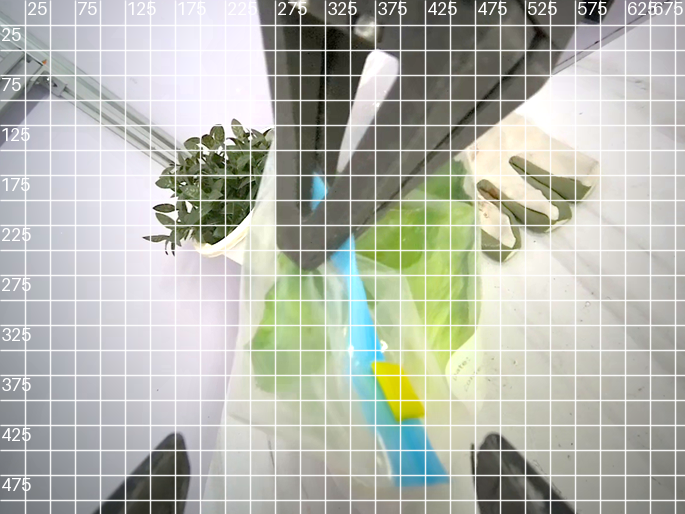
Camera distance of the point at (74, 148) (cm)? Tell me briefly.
50.5 centimetres from the camera.
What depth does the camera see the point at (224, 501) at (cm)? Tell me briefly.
The depth is 45.1 centimetres.
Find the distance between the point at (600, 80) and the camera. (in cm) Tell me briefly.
Its depth is about 36.3 centimetres.
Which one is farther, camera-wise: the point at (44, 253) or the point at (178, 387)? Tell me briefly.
Probably the point at (178, 387).
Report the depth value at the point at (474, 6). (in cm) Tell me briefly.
Estimated at 6.7 centimetres.
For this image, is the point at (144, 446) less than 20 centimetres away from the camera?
nope
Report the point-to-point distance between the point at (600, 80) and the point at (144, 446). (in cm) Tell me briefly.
Estimated: 60.7 centimetres.
